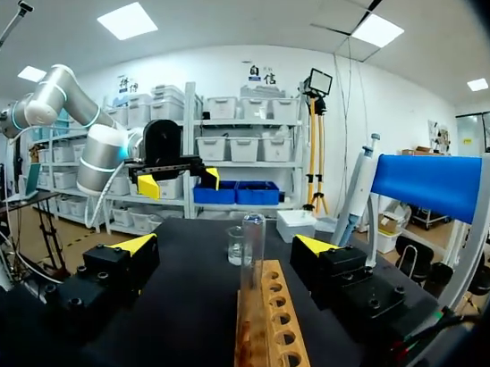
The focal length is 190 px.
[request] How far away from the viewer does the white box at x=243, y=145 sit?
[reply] 1.8 meters.
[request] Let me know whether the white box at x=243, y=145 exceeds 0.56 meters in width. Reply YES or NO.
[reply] NO.
